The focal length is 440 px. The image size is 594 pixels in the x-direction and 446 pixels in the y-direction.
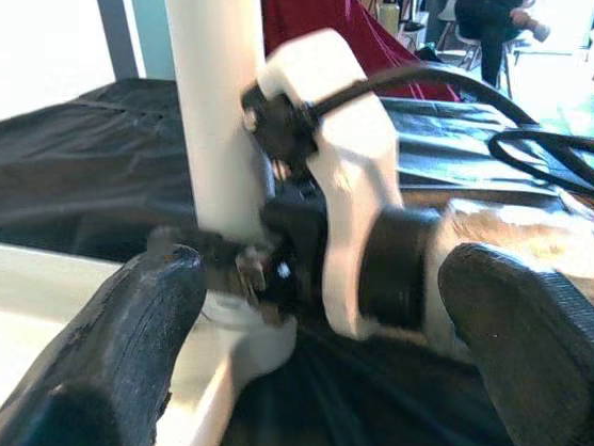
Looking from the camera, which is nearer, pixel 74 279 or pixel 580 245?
pixel 580 245

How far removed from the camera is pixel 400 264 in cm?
14.9

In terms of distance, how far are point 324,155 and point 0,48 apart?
2.028 ft

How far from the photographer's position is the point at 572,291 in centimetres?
7.3

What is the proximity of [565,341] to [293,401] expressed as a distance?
6.19 inches

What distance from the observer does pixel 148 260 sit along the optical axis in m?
0.08

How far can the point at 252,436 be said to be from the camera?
0.19m

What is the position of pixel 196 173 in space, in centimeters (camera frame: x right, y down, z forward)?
(-4.4, -2.2, 19.0)

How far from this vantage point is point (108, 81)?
75.0 cm

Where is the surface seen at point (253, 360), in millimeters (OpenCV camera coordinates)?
(-21, 66, 206)

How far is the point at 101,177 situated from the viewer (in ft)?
1.35

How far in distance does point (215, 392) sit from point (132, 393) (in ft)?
0.37

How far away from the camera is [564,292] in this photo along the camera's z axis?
0.237 feet

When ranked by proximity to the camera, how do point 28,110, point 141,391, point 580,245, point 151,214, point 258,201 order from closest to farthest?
point 141,391, point 580,245, point 258,201, point 151,214, point 28,110

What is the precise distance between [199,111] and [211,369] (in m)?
0.12

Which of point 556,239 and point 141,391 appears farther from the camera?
point 556,239

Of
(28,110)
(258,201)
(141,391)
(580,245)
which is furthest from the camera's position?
(28,110)

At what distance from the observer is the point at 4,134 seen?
534mm

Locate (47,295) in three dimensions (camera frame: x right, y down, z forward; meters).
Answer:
(-0.138, 0.040, 0.235)

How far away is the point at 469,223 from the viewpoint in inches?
5.97

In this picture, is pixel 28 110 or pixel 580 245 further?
pixel 28 110

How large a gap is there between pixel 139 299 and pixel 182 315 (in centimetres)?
1.7

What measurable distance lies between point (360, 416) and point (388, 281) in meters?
0.08
